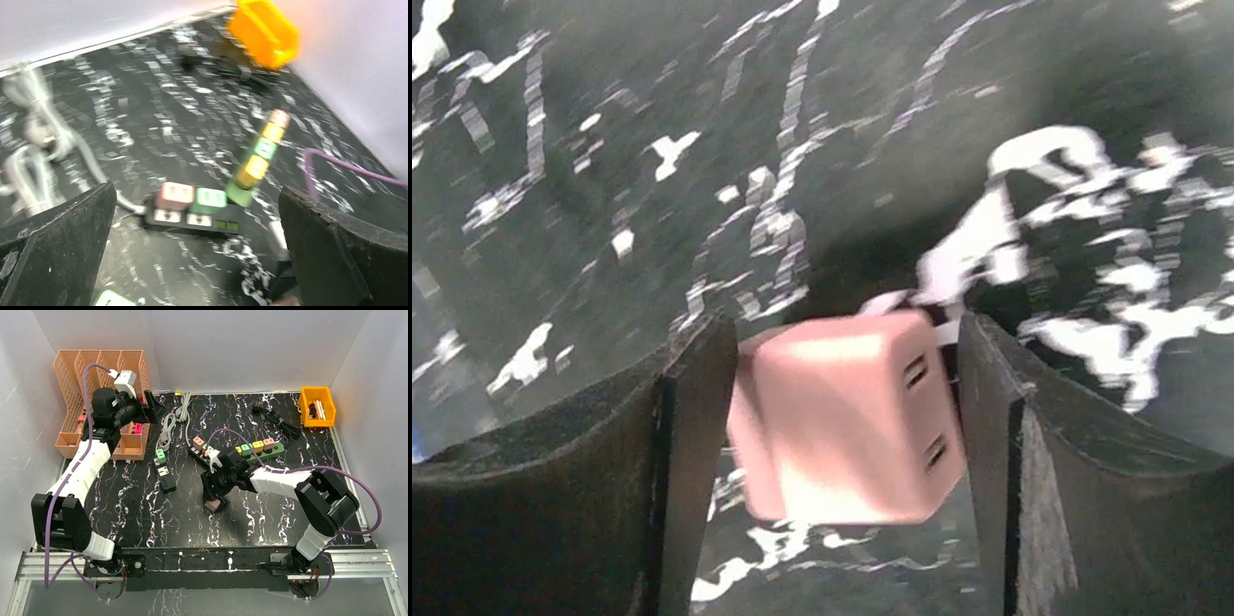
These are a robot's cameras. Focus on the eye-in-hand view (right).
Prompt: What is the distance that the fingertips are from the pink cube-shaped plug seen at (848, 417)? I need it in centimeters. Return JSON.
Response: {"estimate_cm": 1.9}

